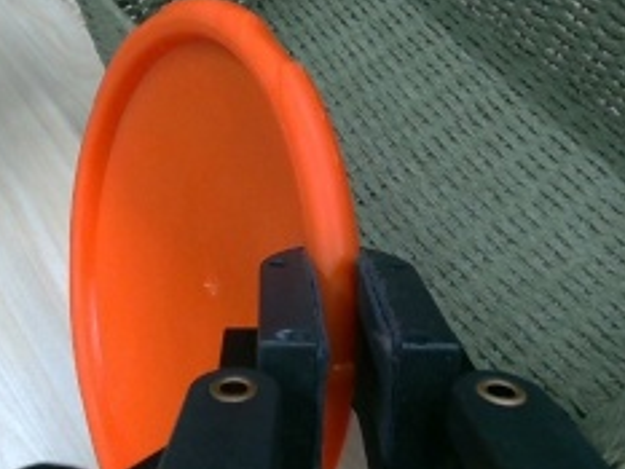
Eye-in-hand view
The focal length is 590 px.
Prompt: Give the depth of the plate seen at <189, 239> relative to the camera. Measure in centimetres. Return JSON.
Response: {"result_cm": 20.6}

Prompt: distance from camera to the surface at <387, 89>? Measure in centimetres. Return JSON.
Response: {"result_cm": 43.2}

Prompt: What is the distance between the camera and the surface at <430, 202>? Measure in centimetres. Return JSON.
Response: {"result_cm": 39.2}

Prompt: Range to the surface at <449, 223>? Measure in centimetres. Return JSON.
Response: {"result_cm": 38.5}

